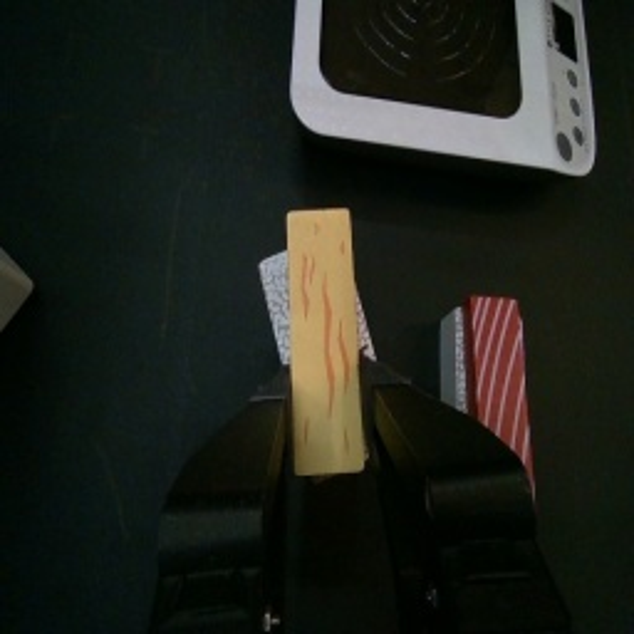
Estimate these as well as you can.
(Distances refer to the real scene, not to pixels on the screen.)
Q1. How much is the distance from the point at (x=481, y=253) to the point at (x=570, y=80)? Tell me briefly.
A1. ~9.1 centimetres

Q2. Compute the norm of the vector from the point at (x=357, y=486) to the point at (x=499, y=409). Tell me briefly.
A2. ~7.3 centimetres

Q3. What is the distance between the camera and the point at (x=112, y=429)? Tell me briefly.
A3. I'd estimate 18.9 centimetres.

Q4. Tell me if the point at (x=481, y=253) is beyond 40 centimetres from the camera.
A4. no

